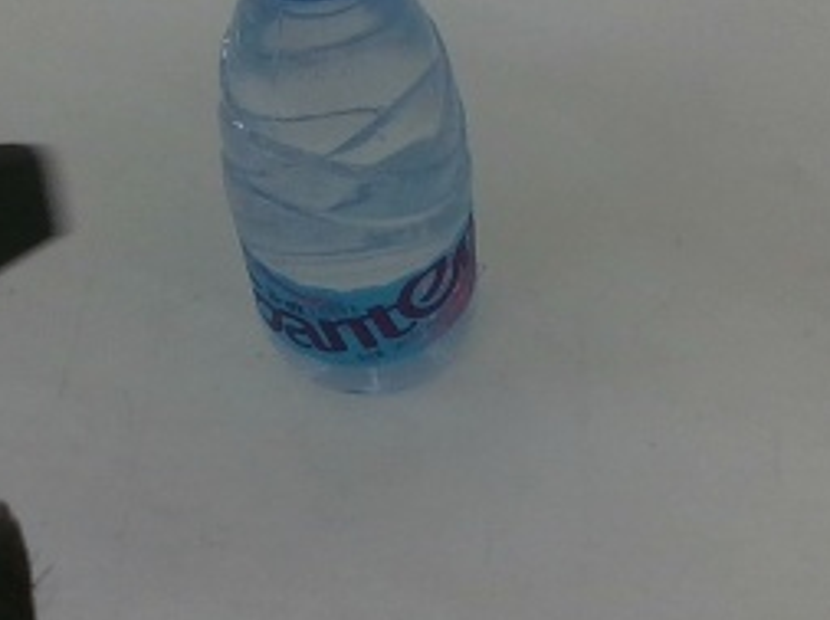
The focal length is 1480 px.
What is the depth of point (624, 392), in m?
0.440
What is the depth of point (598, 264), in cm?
46.8
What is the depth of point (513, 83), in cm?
51.5
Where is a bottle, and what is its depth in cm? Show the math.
Pixel: (342, 103)
Endpoints: (221, 134), (459, 114)
Size in the image = sqrt((459 - 221)**2 + (134 - 114)**2) = 239 px
Actual size ~ 5.8 cm
Depth = focal length * actual size / size in the image = 1480 * 5.8 / 239 = 35.9 cm
